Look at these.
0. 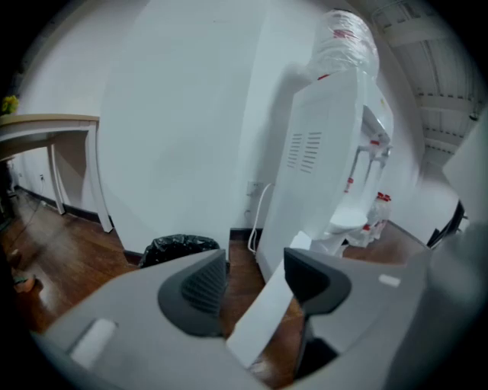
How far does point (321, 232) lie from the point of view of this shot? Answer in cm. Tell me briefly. I'd estimate 24.7 centimeters.
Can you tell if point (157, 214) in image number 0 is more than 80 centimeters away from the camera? No
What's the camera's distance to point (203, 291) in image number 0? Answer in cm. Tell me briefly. Around 7.1 centimeters.
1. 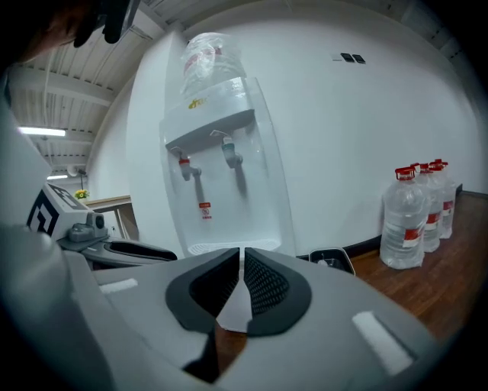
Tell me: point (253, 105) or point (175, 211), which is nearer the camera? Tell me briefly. The closer one is point (253, 105).
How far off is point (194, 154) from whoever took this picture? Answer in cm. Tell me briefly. 26.9 centimeters.
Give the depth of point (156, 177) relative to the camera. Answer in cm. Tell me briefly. Maybe 52.7 centimeters.
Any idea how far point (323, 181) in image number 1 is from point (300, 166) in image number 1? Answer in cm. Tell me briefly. Somewhere around 13.3 centimeters.
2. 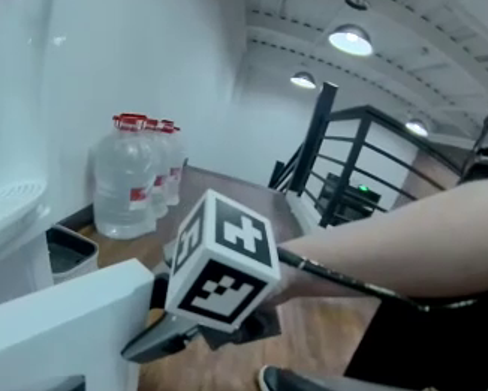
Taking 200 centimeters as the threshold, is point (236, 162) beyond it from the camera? Yes
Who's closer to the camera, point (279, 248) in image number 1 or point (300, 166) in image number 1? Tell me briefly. Point (279, 248) in image number 1 is closer.
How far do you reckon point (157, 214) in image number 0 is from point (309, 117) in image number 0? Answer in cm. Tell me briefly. roughly 57.5 centimeters
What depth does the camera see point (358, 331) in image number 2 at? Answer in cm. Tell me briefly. Estimated at 83.2 centimeters.
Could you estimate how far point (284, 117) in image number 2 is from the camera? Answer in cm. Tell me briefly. Around 464.0 centimeters.
